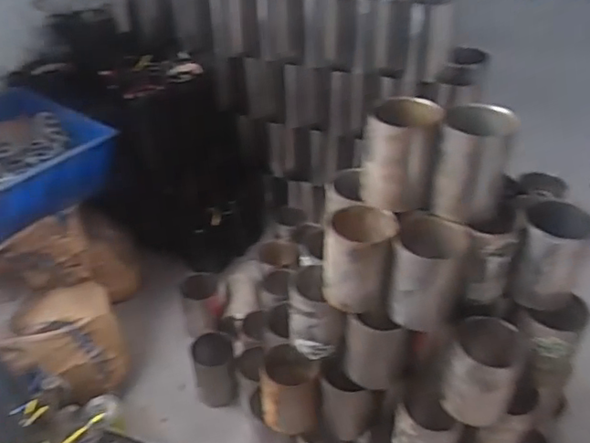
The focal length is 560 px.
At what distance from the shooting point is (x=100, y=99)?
4.468 feet

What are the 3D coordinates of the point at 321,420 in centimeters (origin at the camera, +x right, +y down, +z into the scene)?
(4.2, 33.5, 94.4)

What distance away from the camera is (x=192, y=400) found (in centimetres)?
114.1

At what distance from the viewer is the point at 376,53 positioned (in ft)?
4.263

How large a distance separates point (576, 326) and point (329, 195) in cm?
39.9

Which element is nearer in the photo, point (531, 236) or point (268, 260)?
point (531, 236)

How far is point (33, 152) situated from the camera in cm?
113.0

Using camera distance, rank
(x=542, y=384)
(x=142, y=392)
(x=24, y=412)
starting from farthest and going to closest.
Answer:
(x=142, y=392) > (x=542, y=384) > (x=24, y=412)

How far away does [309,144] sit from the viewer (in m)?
1.471

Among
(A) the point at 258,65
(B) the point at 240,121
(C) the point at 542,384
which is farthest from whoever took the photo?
(B) the point at 240,121

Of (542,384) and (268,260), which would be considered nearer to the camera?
(542,384)

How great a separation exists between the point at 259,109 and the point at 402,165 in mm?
789

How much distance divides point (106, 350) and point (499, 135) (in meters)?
0.817

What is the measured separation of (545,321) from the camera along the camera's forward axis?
0.839 metres

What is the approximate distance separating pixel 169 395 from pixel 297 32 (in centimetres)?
88.0

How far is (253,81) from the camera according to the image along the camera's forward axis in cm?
145.3

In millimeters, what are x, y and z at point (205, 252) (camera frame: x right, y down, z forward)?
(-226, 78, 1400)

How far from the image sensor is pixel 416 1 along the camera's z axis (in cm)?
123.7

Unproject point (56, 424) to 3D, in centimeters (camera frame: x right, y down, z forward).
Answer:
(-30.9, 26.2, 69.8)

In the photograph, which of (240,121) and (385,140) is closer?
(385,140)

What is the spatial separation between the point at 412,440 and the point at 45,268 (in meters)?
0.754

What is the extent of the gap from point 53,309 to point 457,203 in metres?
0.791

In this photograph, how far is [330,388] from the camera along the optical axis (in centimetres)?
89.7
